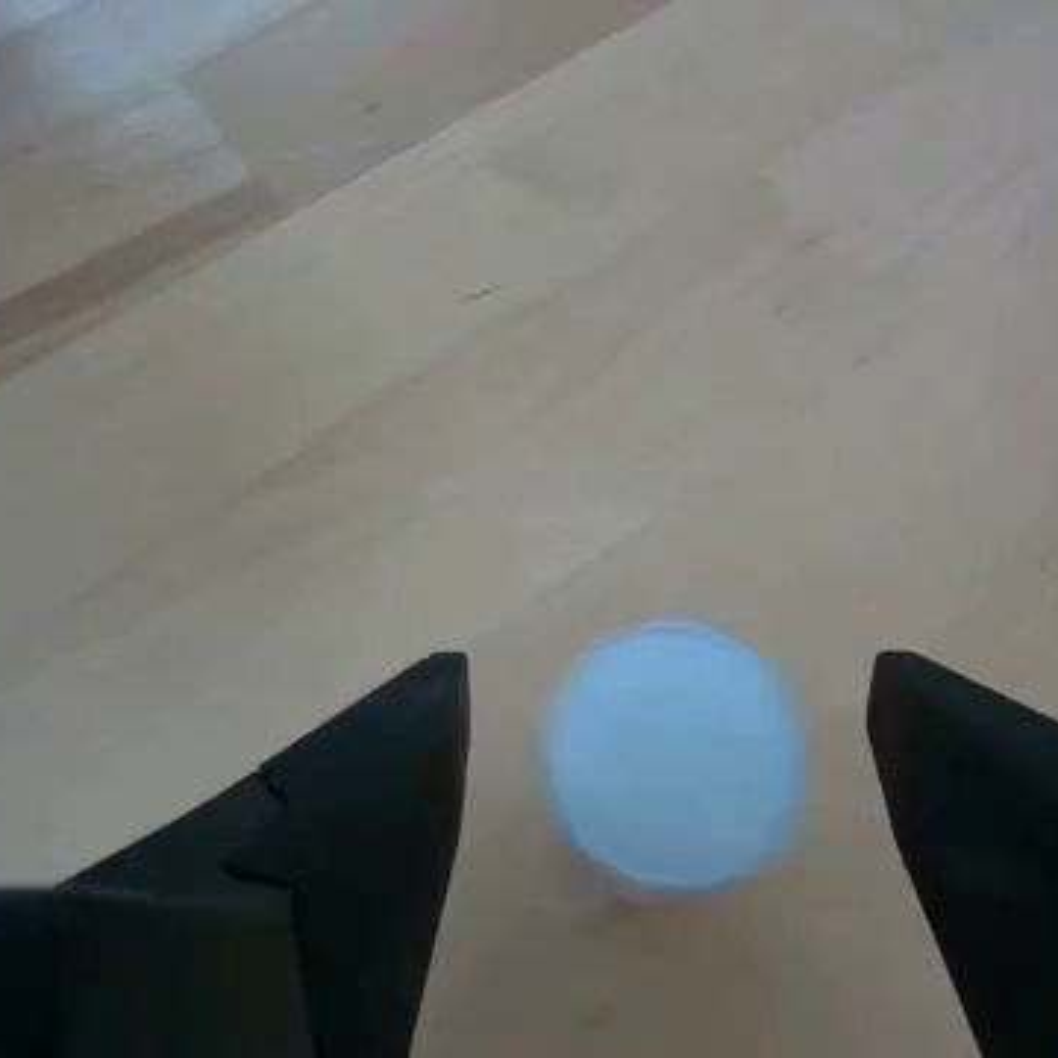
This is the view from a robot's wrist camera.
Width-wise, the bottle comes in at 3 centimetres.
